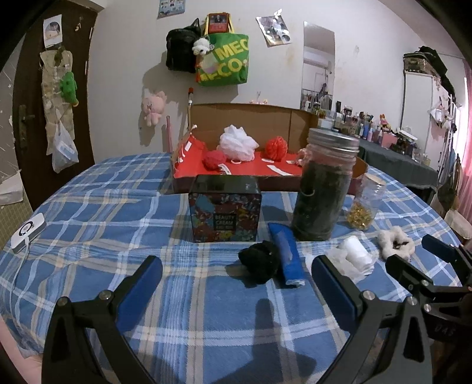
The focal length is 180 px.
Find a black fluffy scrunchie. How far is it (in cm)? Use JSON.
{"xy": [260, 261], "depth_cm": 14.3}
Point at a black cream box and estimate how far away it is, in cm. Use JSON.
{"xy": [226, 216], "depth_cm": 17.6}
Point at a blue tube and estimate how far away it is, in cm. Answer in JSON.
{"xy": [288, 257], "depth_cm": 16.1}
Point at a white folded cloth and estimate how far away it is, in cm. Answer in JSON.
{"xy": [355, 255], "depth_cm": 16.3}
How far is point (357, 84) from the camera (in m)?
1.056
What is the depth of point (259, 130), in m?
0.477
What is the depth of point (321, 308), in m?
0.128
